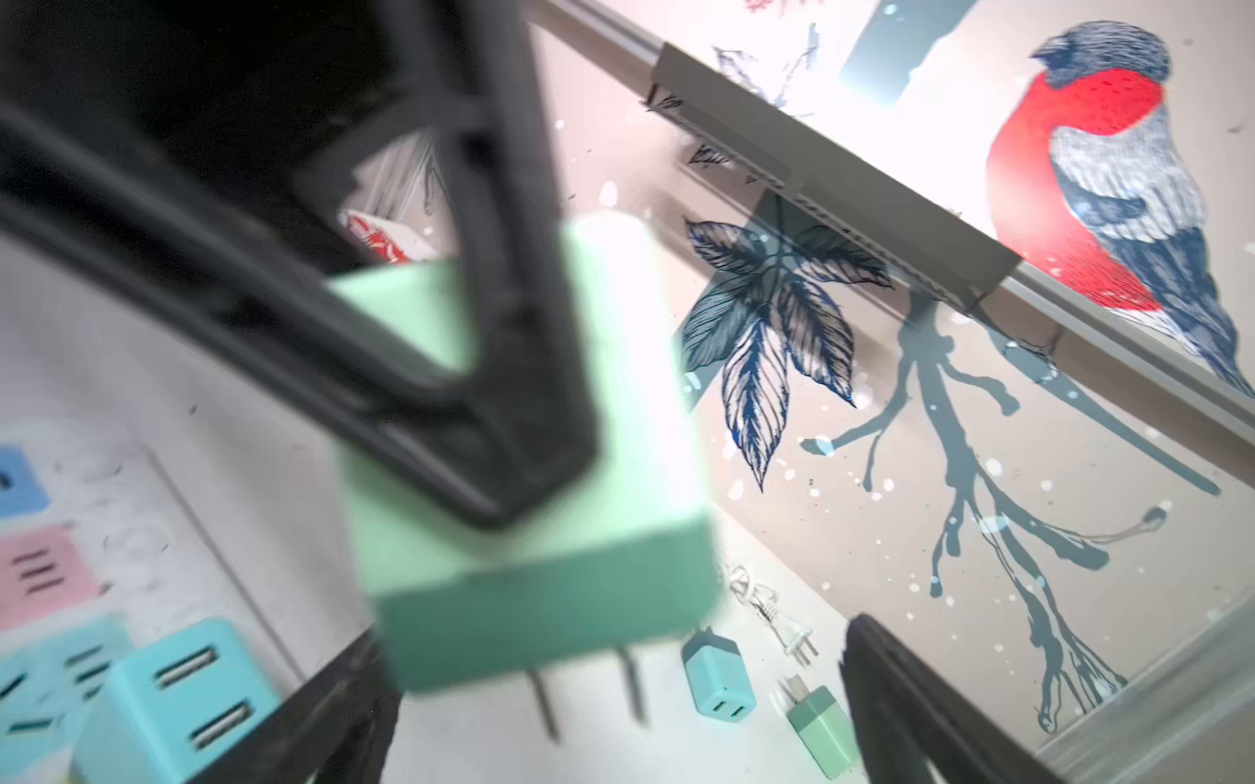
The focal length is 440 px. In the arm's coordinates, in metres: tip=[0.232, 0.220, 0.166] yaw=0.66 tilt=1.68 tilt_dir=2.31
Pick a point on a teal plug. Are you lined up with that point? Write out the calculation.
Teal plug: at (721, 690)
Spot straight below the gripper: below the image
Error right in the image ≈ 0.167 m
Error up in the image ≈ 0.147 m
Image right, in the arm's axes = (cos(yaw), sin(yaw)) = (cos(0.66), sin(0.66)) = (0.790, 0.613)
Image up, in the arm's axes = (-sin(yaw), cos(yaw)) = (-0.613, 0.790)
Move = error right × image right + error up × image up = 0.167 × (0.790, 0.613) + 0.147 × (-0.613, 0.790) = (0.042, 0.219) m
New position = tip + move = (0.232, 0.220) + (0.042, 0.219) = (0.274, 0.439) m
Length of the move = √(0.042² + 0.219²) = 0.223 m
Lined up (within 0.02 m)? 0.223 ≥ 0.02, so no
